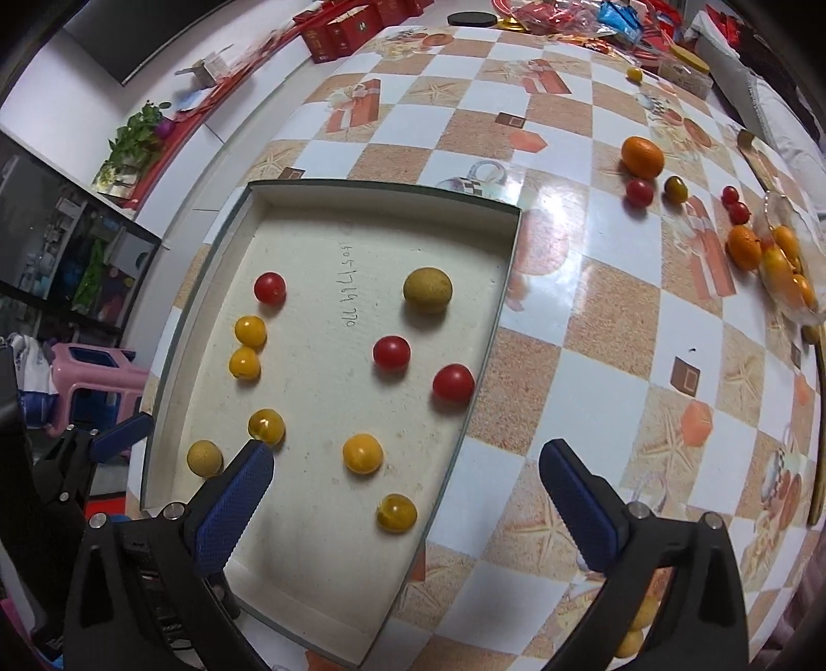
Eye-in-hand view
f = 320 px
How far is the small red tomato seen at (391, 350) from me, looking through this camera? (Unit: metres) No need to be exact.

roughly 0.17 metres

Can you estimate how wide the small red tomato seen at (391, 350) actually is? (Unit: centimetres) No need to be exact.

roughly 2 centimetres

